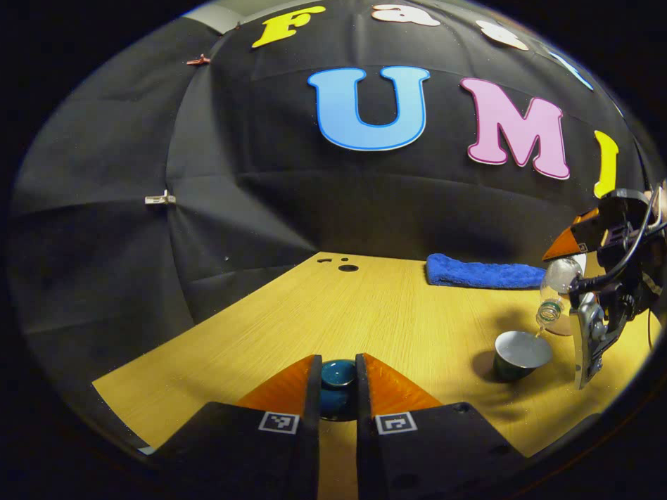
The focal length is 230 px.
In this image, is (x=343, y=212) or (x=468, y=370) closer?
(x=468, y=370)

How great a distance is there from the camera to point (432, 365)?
21.4 centimetres

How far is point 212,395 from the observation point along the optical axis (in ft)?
0.516

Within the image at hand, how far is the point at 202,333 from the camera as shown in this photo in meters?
0.268

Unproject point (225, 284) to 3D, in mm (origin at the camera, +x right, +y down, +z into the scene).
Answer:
(-352, 126, 661)

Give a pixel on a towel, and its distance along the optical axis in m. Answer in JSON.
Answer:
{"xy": [481, 273], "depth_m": 0.486}

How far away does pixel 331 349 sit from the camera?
0.260 metres

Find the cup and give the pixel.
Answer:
[522,353]

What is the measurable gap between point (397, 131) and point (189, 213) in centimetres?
63.4

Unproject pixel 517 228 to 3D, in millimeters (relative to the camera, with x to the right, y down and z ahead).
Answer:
(521, -73, 473)

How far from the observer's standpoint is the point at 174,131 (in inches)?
17.96

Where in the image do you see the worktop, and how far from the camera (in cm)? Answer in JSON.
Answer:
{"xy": [376, 306], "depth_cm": 38.4}

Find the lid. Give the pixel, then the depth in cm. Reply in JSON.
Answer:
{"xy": [338, 380], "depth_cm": 10.8}

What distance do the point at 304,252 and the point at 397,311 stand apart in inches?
17.55

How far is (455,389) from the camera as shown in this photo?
0.542ft

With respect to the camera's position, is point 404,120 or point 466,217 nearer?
point 404,120

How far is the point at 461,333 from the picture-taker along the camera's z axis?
0.900 feet

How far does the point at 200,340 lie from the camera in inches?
9.85

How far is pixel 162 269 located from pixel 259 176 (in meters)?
0.436

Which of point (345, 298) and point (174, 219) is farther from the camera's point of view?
point (174, 219)

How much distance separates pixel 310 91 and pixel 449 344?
0.733 metres
